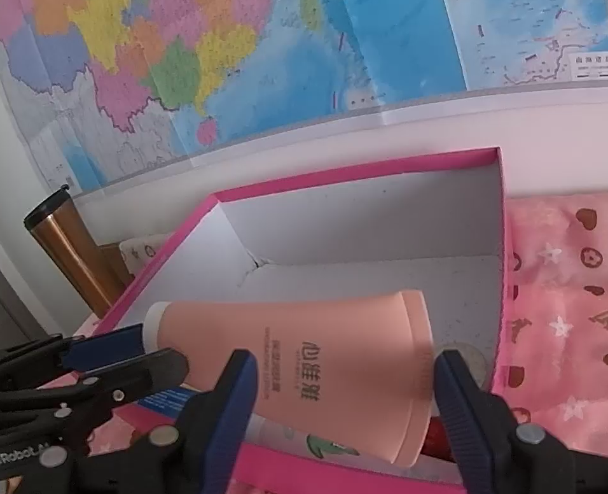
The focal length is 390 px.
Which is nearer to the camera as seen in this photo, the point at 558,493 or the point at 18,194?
the point at 558,493

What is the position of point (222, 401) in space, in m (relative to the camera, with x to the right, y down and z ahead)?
(-0.021, 0.038, 0.090)

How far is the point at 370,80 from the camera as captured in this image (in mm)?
305

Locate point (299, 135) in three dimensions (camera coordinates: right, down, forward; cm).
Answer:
(-0.5, -10.7, 36.9)

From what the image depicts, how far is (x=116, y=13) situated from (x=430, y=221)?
42.3cm

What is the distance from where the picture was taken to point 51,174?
25.28 inches

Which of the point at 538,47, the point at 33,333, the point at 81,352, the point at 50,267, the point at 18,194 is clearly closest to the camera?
the point at 81,352

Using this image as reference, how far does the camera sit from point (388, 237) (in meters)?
0.35

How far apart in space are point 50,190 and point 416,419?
822 mm

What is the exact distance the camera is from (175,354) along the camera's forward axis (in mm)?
173

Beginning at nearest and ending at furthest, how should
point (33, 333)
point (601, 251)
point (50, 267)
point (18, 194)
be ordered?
point (601, 251)
point (18, 194)
point (50, 267)
point (33, 333)

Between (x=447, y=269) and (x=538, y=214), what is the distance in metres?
0.10

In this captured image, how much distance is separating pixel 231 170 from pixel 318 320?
0.34 meters

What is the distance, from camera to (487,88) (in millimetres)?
264

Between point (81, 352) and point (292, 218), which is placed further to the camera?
point (292, 218)

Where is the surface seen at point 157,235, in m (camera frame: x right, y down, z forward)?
(-0.217, -0.018, 0.550)

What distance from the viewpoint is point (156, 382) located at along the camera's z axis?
0.17m

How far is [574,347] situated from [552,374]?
0.03 metres

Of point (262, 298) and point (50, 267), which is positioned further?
point (50, 267)

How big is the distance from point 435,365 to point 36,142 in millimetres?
787

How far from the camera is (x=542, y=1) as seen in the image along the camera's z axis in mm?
202

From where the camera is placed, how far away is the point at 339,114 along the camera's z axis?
0.34 m

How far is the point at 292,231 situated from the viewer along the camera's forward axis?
1.314 feet
